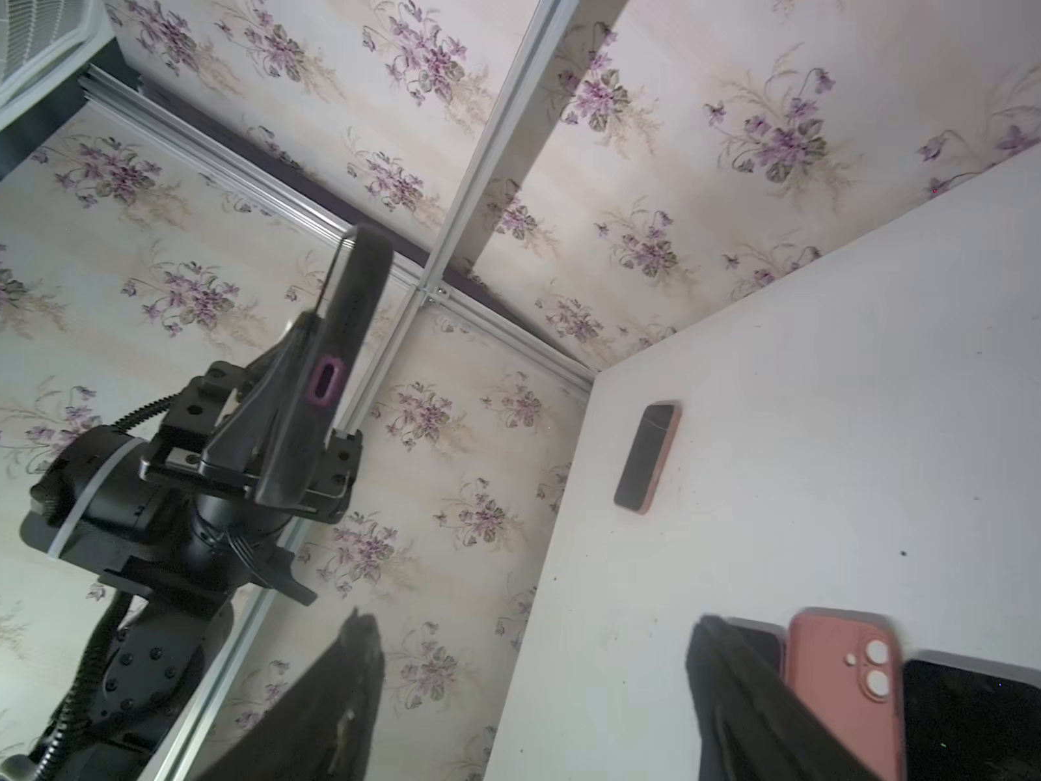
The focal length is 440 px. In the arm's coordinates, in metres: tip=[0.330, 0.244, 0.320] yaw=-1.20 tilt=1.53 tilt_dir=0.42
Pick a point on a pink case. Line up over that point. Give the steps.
Pink case: pixel (846, 682)
Spot straight below the gripper: right of the image
Error right in the image ~ -0.073 m
Error up in the image ~ 0.107 m
Image right, in the arm's axes = (cos(yaw), sin(yaw)) = (cos(-1.20), sin(-1.20)) = (0.362, -0.932)
Image up, in the arm's axes = (-sin(yaw), cos(yaw)) = (0.932, 0.362)
Move = error right * image right + error up * image up = -0.073 * (0.362, -0.932) + 0.107 * (0.932, 0.362) = (0.073, 0.107) m
New position = tip + move = (0.330, 0.244) + (0.073, 0.107) = (0.403, 0.351) m
Distance to move = sqrt(0.073**2 + 0.107**2) = 0.130 m
Lined up already (within 0.02 m)? 0.130 >= 0.02, so no
